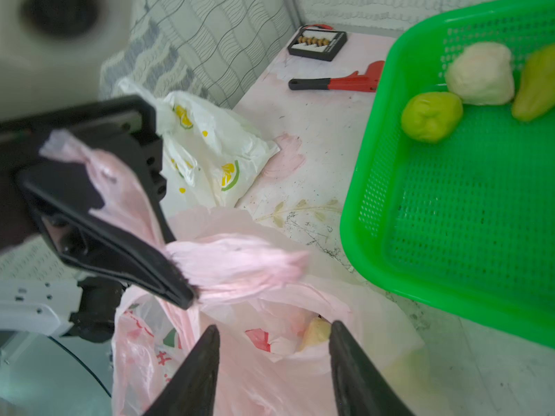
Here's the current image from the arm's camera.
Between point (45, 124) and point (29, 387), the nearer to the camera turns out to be point (45, 124).
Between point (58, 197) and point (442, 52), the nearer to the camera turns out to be point (58, 197).
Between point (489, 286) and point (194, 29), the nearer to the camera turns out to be point (489, 286).
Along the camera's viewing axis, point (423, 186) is 13.5 inches out.
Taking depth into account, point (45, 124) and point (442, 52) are 18.7 inches apart.
